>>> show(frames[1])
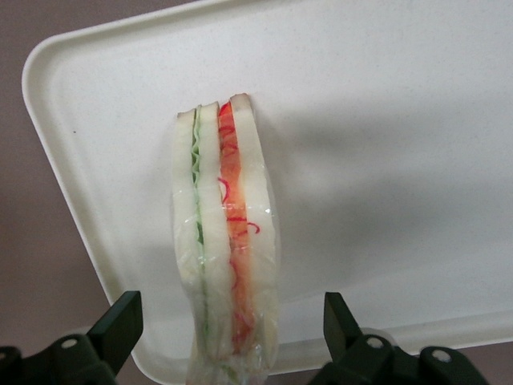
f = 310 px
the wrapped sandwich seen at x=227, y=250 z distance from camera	0.137 metres.
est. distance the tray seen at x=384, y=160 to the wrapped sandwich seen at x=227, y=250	0.126 metres.
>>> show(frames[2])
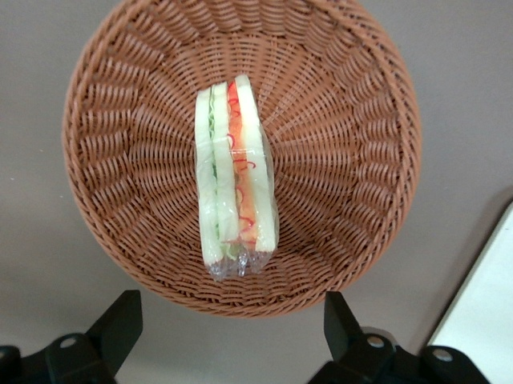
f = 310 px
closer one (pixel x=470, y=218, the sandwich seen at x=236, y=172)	The sandwich seen at x=236, y=172.
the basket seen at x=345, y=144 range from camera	0.285 metres.
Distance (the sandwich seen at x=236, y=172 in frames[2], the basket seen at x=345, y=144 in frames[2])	0.122 metres.
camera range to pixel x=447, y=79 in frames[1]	0.187 metres.
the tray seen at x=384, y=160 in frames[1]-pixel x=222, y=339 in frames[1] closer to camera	Pixel x=222, y=339 in frames[1].
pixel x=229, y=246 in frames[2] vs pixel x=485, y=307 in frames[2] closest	Pixel x=229, y=246 in frames[2].
